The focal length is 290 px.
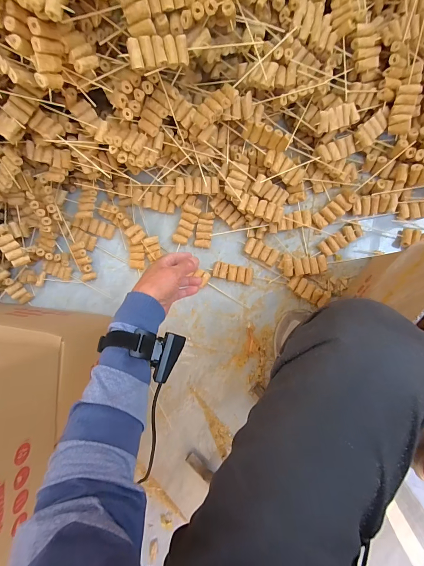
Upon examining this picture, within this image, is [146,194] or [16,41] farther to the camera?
[146,194]

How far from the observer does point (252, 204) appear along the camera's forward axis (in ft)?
2.059

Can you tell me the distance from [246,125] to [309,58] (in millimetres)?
174

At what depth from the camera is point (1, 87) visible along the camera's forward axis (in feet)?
1.703

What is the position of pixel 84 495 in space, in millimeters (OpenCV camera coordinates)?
(-114, 191, 262)

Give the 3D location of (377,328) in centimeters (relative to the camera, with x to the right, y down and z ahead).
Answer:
(12.6, 3.5, 22.1)

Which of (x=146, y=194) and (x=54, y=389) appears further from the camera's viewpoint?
(x=146, y=194)

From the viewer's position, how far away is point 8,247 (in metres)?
0.671

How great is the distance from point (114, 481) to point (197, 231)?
0.516m

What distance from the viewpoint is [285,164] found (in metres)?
0.603

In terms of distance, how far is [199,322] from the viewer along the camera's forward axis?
2.351 feet

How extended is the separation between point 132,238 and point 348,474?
601mm

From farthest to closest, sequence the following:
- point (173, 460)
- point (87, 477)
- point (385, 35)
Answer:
point (173, 460), point (385, 35), point (87, 477)

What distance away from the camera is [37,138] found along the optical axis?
0.595 metres

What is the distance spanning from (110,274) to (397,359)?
0.662 metres

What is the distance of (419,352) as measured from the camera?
21.4cm

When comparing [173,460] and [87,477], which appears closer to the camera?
[87,477]

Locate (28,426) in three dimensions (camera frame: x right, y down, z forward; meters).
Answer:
(-0.281, 0.218, 0.443)

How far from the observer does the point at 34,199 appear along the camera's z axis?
664 millimetres

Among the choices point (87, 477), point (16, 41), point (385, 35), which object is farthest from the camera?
point (385, 35)

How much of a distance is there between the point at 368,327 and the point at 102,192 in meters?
0.676

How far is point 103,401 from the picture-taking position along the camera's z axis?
1.035ft

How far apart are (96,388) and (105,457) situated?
69 mm
